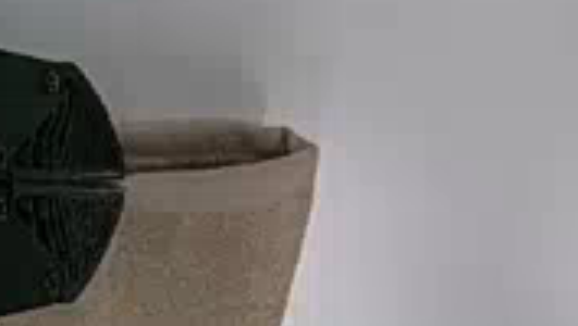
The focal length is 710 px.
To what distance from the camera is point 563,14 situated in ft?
1.173

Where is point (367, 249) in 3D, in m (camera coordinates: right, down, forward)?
(0.043, 0.046, 0.375)

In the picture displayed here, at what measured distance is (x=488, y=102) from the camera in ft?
1.193

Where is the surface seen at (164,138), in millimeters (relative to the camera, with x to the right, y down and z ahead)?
(-48, -10, 287)

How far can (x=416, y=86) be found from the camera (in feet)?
1.107

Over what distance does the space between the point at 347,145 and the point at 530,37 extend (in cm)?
11.3

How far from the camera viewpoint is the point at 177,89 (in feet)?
0.939

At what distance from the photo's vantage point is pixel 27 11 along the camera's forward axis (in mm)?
249

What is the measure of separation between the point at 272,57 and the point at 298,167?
4.8 centimetres

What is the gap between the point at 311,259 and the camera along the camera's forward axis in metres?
0.360

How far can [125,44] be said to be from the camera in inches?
10.57

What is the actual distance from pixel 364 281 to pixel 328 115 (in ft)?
0.358

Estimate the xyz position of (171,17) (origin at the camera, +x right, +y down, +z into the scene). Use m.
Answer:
(-0.043, -0.054, 0.271)

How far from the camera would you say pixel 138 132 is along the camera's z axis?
0.931 feet

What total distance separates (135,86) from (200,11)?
0.038 metres

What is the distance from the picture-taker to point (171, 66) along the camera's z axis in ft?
0.920
